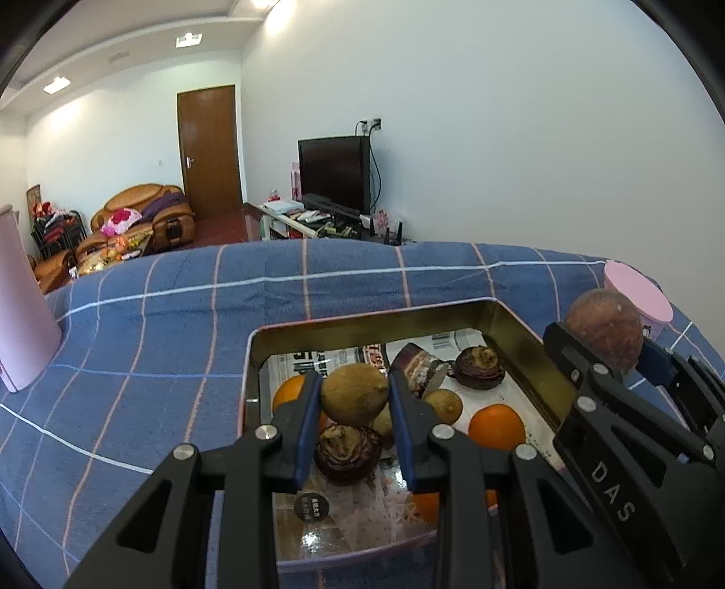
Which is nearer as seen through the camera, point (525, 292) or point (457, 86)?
point (525, 292)

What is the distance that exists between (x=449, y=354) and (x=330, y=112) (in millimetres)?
1995

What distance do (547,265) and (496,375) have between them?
17.4 centimetres

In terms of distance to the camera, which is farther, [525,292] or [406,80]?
[406,80]

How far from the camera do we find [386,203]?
1489mm

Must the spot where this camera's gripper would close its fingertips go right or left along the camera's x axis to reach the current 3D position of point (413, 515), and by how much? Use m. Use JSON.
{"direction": "right", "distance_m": 0.032}

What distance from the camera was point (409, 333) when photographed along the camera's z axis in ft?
0.736

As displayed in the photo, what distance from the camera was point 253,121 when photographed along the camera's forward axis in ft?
9.219

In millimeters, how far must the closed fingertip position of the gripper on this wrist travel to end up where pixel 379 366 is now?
87

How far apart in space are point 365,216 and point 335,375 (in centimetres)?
137.3

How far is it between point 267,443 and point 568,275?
0.349m

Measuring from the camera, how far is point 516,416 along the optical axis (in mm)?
138

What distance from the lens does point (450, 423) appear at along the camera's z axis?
157mm

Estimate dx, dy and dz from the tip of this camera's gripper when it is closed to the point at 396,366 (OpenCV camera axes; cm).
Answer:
(2.8, 0.3, 4.9)

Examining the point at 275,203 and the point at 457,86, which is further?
the point at 275,203

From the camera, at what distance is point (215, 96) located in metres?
2.782

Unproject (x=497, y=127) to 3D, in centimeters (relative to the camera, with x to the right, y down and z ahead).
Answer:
(56.2, -71.6, 80.7)

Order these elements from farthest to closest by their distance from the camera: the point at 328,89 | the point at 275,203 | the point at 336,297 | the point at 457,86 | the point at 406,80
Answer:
the point at 275,203
the point at 328,89
the point at 406,80
the point at 457,86
the point at 336,297

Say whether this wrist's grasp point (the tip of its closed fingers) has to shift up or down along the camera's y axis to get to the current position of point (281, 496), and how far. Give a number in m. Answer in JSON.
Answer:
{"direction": "down", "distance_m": 0.070}

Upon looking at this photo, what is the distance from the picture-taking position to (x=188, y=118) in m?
2.726

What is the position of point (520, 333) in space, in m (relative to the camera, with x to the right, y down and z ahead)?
(0.130, 0.018, 0.189)

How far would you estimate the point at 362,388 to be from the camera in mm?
104

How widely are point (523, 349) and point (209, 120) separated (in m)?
4.523

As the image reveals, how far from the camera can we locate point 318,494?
13.1 centimetres

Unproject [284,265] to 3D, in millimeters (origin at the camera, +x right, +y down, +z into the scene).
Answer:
(-66, -41, 254)

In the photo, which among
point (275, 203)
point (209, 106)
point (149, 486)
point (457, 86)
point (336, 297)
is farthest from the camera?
point (209, 106)

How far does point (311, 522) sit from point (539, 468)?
0.119 metres
